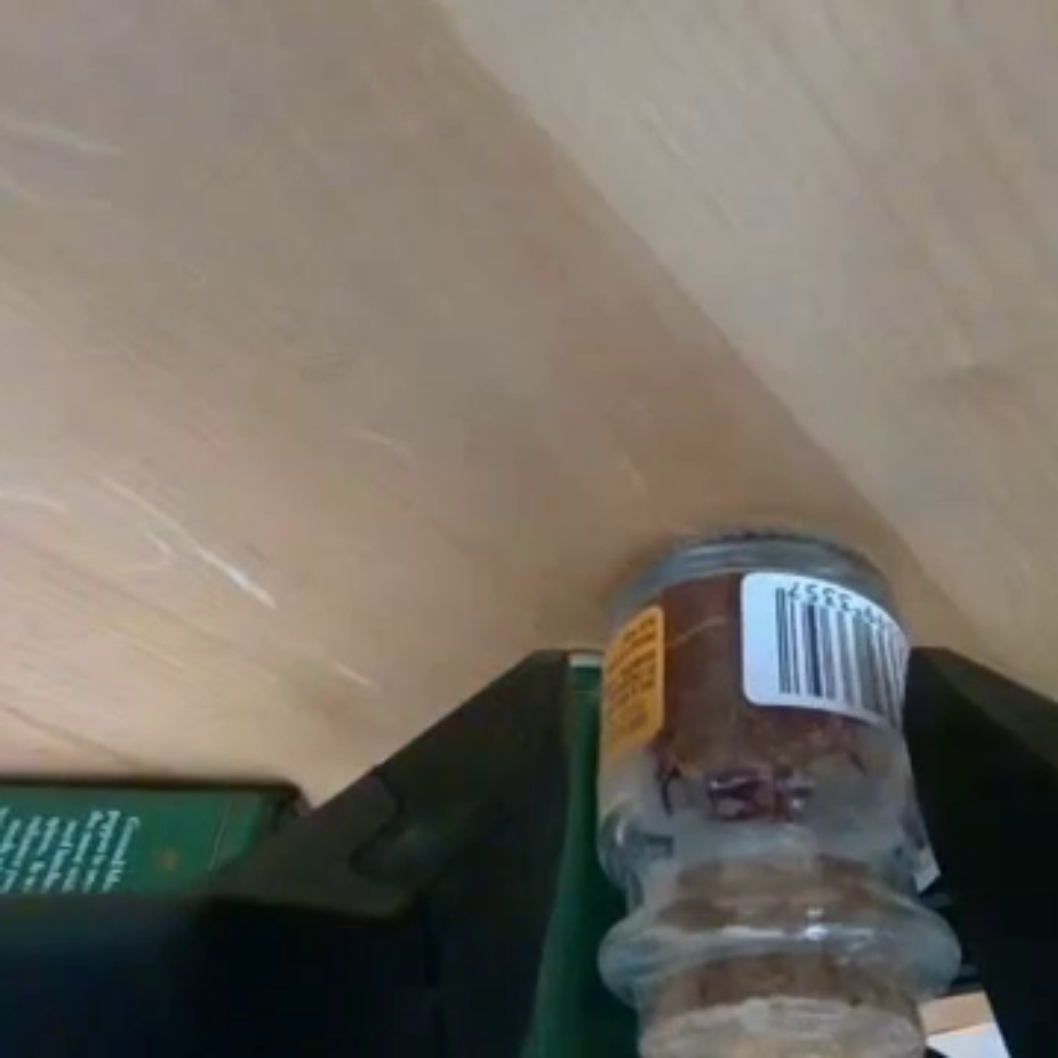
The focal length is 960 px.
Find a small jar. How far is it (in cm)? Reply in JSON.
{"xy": [780, 953], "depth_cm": 8.9}
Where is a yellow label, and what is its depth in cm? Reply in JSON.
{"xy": [636, 650], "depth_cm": 11.5}
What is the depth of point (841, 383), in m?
0.105
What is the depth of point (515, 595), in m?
0.136
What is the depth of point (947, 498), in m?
0.119
